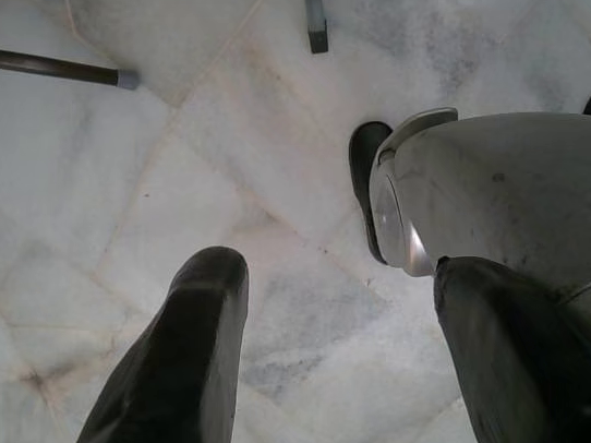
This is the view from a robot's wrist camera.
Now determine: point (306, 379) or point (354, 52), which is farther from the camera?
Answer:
point (306, 379)
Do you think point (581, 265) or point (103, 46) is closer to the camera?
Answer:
point (581, 265)
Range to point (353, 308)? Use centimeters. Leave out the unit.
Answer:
65.1
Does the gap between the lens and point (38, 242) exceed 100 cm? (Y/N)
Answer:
N
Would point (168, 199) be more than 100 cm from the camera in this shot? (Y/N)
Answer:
N
